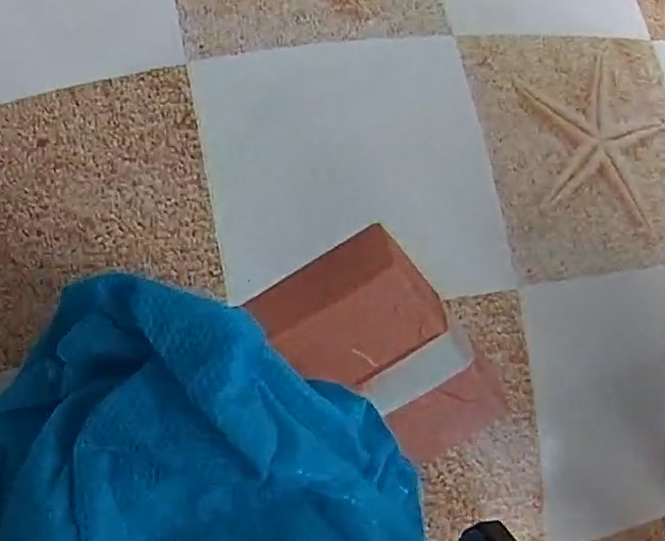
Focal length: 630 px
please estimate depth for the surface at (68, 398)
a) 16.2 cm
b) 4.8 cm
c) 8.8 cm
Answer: c) 8.8 cm
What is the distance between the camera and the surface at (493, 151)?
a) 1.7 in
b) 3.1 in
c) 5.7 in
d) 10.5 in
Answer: c) 5.7 in
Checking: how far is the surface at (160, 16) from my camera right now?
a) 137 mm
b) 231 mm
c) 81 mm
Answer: a) 137 mm
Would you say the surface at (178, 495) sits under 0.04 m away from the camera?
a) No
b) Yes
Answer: a) No
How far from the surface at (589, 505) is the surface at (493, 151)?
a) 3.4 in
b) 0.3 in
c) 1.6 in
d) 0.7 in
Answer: a) 3.4 in
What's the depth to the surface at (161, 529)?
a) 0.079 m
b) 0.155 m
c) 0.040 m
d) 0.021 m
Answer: a) 0.079 m
